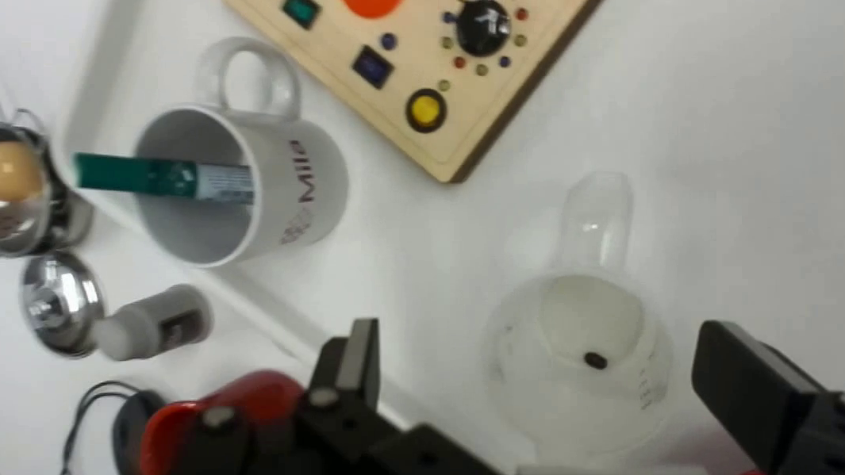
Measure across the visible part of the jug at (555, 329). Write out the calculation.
True size ≈ 9.5 cm
Opposite edges: (484, 349), (647, 305)
Size in pixels = √((647 − 484)² + (349 − 305)²) = 169 px
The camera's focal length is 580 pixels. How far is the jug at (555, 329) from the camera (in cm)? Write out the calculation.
Distance = focal length × true size / size in pixels = 580 × 9.5 / 169 = 32.6 cm
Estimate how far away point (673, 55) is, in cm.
29.2
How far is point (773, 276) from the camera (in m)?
0.293
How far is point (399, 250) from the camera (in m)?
0.362
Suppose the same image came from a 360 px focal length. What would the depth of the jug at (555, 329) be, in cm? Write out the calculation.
Distance = focal length × true size / size in pixels = 360 × 9.5 / 169 = 20.2 cm
